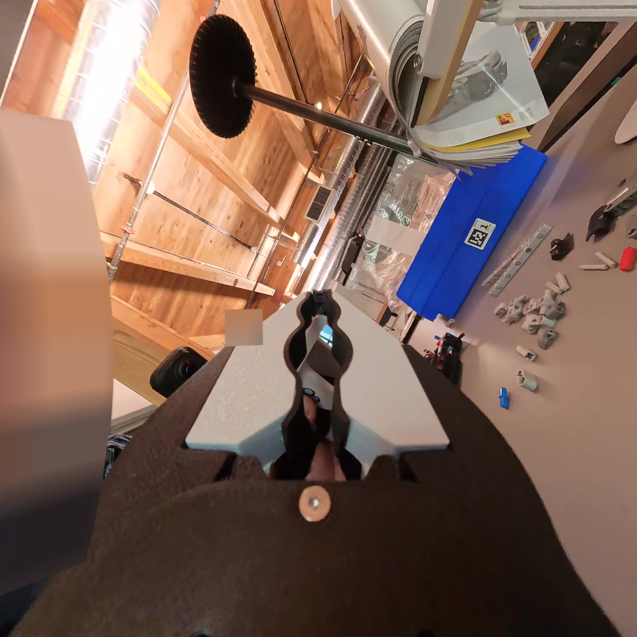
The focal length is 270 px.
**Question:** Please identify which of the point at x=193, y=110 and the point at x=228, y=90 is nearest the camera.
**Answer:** point at x=228, y=90

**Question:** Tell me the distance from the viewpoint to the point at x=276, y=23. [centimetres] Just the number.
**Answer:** 319.8

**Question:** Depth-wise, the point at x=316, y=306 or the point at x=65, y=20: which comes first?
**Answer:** point at x=316, y=306

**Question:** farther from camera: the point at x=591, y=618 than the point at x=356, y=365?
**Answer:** no

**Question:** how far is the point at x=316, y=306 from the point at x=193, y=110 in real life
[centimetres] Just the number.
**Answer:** 357.0

